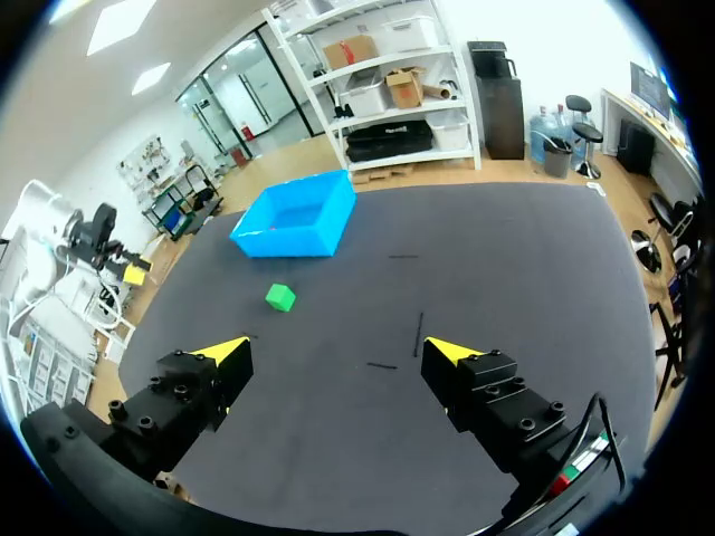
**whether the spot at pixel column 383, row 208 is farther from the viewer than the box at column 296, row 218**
no

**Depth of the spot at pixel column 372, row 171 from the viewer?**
190.4 cm

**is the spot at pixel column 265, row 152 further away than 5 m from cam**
no

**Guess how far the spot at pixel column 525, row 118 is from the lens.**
120.1 cm

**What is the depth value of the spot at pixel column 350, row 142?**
180.8 cm

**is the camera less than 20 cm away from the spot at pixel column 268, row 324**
no

